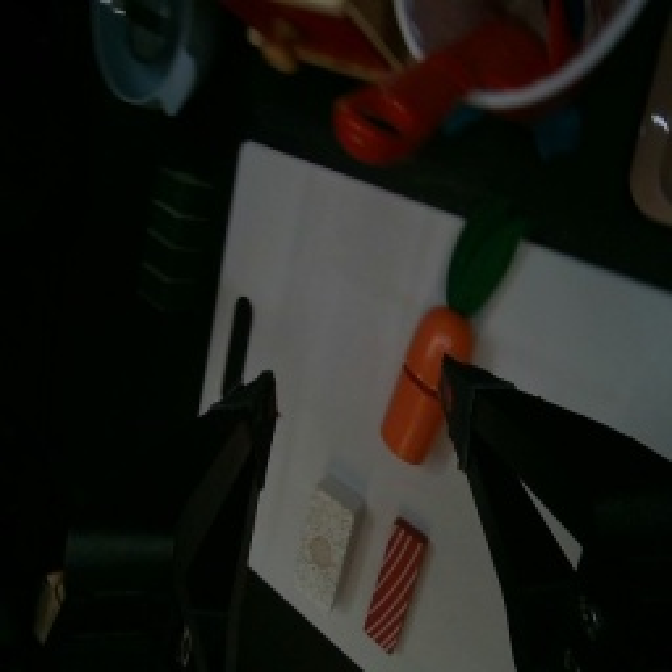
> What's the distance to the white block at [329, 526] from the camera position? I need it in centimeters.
31.2 cm from the camera.
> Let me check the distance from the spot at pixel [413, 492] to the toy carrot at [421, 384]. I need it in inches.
My estimate is 3.0 in.
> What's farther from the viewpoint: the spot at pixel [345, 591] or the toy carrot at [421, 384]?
The spot at pixel [345, 591] is deeper.
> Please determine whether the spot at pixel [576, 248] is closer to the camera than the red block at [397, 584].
yes
